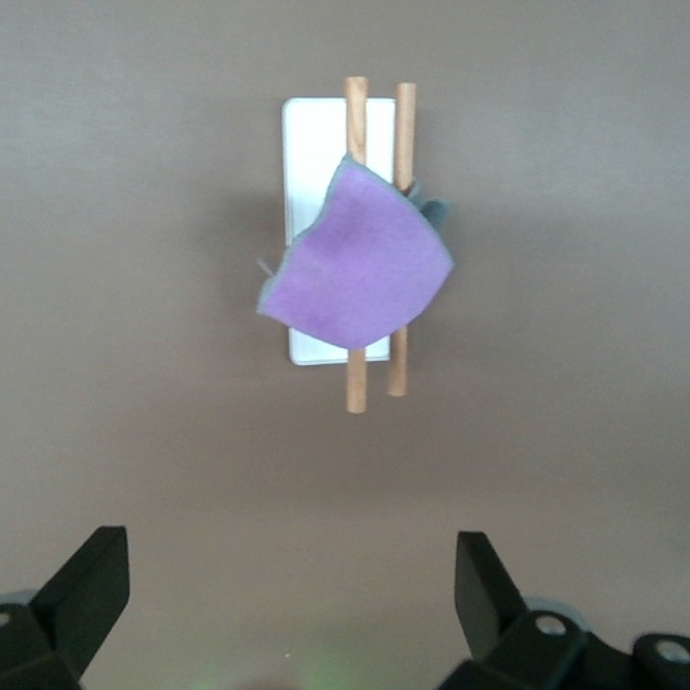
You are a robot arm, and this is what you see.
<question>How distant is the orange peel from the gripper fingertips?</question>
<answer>No orange peel in this image</answer>
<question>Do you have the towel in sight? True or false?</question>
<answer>True</answer>
